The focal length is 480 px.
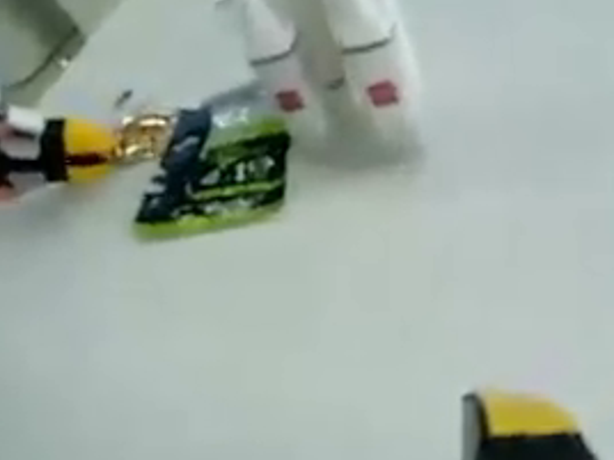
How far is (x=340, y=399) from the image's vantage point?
20.4 centimetres

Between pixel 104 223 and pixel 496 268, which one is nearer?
pixel 496 268

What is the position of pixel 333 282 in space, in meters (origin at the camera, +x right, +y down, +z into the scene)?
(0.014, 0.027, 0.243)

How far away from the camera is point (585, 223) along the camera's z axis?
0.681 ft

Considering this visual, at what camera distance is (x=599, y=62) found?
0.260m

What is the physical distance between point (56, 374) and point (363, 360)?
19.3 centimetres

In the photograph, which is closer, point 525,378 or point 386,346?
point 525,378

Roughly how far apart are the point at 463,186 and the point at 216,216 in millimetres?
151

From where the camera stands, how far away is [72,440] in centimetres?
23.0

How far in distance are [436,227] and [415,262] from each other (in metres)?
0.022

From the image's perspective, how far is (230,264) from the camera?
0.904 feet

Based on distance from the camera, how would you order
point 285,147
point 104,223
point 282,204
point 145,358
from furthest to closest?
point 104,223 > point 285,147 > point 282,204 > point 145,358

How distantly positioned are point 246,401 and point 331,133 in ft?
0.514

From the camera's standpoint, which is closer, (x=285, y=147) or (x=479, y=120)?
(x=479, y=120)

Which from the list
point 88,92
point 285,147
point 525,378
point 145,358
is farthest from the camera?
point 88,92

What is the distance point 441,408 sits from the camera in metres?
0.185

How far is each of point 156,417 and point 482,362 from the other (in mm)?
159

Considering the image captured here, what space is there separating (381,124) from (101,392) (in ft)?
0.709

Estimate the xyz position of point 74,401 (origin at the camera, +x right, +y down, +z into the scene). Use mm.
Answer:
(-132, 106, 247)

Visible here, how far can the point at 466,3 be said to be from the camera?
351 millimetres

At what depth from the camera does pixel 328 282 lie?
0.244 m

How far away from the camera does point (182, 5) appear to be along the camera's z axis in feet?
1.969

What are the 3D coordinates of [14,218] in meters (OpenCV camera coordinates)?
(-0.285, -0.008, 0.410)
